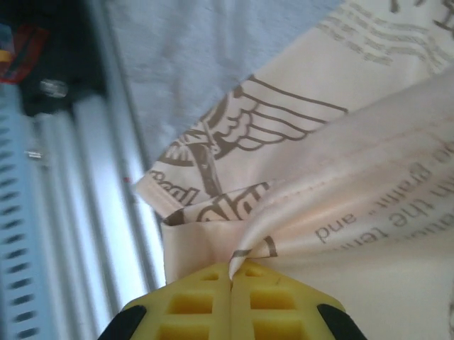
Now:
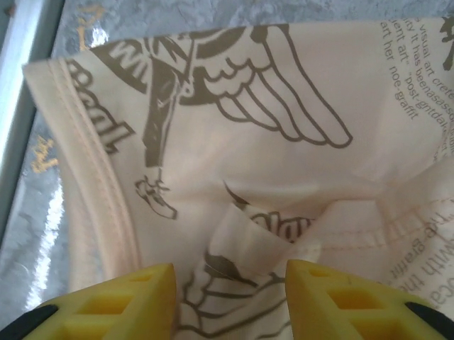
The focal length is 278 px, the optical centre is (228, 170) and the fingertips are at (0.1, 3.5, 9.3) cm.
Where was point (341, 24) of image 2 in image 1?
[290, 47]
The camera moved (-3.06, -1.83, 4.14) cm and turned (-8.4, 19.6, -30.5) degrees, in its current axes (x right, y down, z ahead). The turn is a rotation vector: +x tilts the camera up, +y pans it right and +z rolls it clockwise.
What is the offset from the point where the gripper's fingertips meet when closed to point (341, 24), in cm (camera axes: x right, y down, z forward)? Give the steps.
In image 1: (290, 47)
Lens distortion: small
With the camera's turn undone = (290, 47) rotated by (8.4, -19.6, 30.5) degrees = (264, 31)
Disparity in x = 264 - 341 = -77 px
Pixels from centre = 264 - 228 = 36 px
Depth = (focal length * move right - pixels from centre * move ahead) / disparity = (278 * (-3.06) - 36 * 4.14) / (-77) = (-850.68 - 149.04) / (-77) = -999.72 / (-77) = 13.0 cm
Right of the camera = (x - centre x) * depth / focal length = (341 - 228) * 13.0 / 278 = 5.3 cm
Down from the camera = (y - centre y) * depth / focal length = (24 - 170) * 13.0 / 278 = -6.8 cm
From the fingertips = (right, down, depth) - fingertips = (5.3, -6.8, 13.0) - (0.1, 3.5, 9.3) = (5.2, -10.3, 3.7) cm
Between the fingers? no
